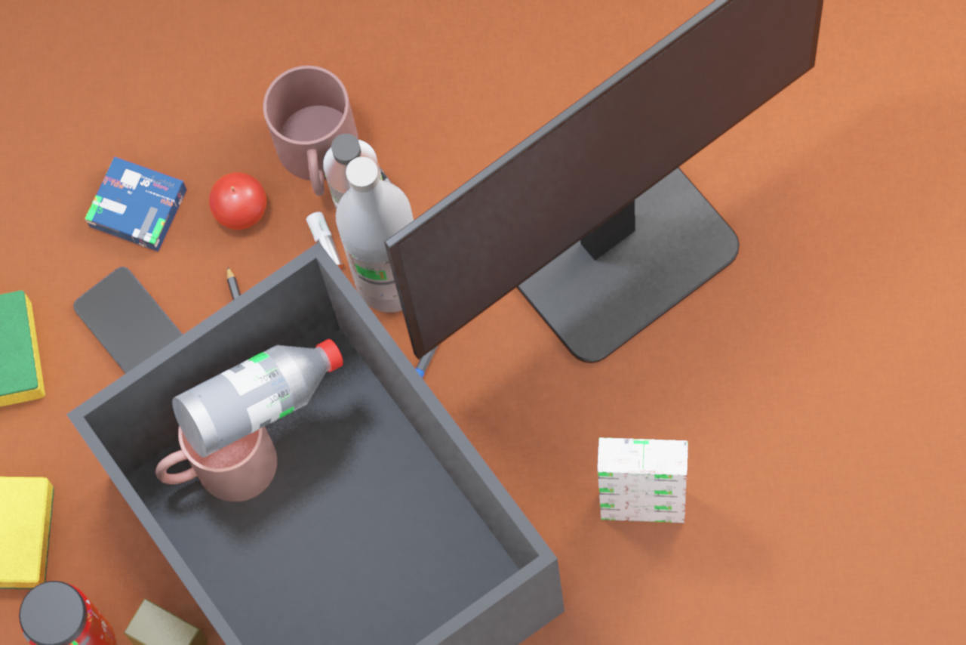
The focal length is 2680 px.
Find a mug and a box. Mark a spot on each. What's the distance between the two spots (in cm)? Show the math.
Mug: pixel (307, 120), depth ≈ 292.8 cm
Box: pixel (136, 204), depth ≈ 288.3 cm
Gap in the image plane ≈ 20.4 cm
Depth gap = 292.8 − 288.3 = 4.5 cm
Total distance = √(gap in the image plane² + depth gap²) = √(20.4² + 4.5²) = 20.9 cm
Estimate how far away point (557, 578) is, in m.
2.596
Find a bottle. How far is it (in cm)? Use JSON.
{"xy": [368, 231], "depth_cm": 265.8}
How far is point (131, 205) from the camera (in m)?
2.883
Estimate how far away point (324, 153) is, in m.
2.844
